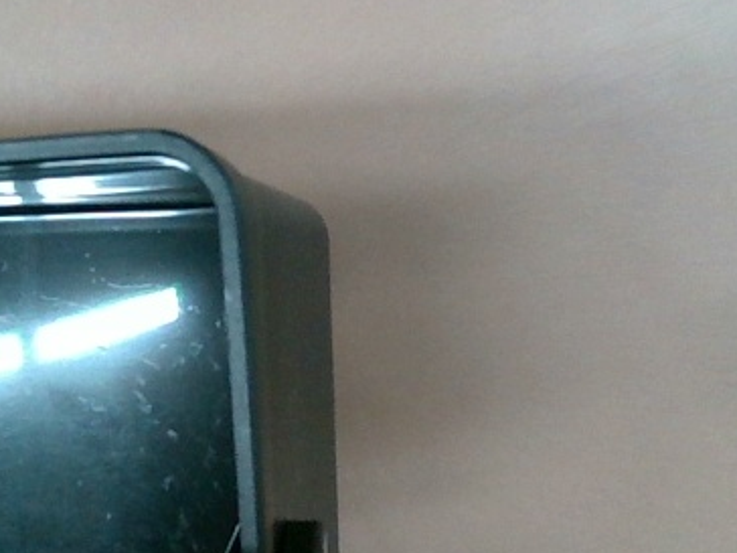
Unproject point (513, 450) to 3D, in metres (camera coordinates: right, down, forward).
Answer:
(0.049, 0.059, 0.270)

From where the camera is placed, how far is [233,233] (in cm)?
11.5

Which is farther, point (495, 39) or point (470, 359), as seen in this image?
point (470, 359)

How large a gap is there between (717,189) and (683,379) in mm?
61

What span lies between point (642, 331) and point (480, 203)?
66 millimetres

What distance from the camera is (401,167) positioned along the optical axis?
0.843 ft

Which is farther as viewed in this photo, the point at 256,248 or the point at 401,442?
the point at 401,442

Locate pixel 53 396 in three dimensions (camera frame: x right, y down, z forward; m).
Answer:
(-0.087, 0.033, 0.211)

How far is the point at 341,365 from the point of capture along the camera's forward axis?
270 millimetres

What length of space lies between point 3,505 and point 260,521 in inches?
5.11

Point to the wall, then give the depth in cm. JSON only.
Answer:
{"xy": [414, 371], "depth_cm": 26.9}

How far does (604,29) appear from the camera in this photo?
0.239m

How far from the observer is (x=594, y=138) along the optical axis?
0.246m

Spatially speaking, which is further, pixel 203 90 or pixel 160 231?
pixel 203 90

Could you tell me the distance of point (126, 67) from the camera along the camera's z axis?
0.265 m

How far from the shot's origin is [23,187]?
0.574ft

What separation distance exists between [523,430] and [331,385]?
0.318 ft

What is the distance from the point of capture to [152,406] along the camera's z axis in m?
0.208
